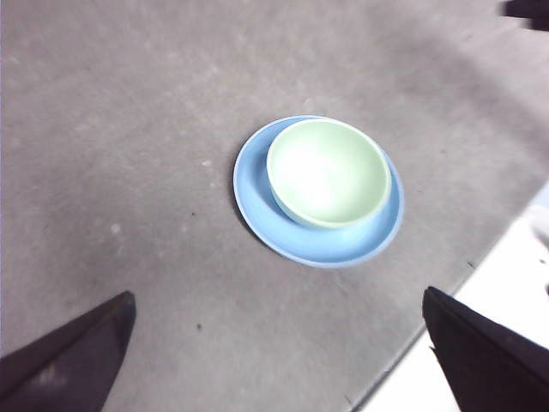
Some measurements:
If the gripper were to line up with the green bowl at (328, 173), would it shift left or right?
Right, as far as I can tell.
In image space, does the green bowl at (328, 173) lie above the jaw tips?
Yes.
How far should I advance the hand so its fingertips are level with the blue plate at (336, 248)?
The blue plate at (336, 248): 28.7cm.
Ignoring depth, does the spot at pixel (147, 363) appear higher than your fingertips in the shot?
No.
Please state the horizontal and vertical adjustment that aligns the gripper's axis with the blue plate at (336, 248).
The gripper should go 6.1cm right and 12.6cm down.
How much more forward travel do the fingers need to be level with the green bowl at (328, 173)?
About 36.3cm along the axis.
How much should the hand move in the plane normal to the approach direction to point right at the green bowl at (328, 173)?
Shift 5.9cm right and 6.0cm down.
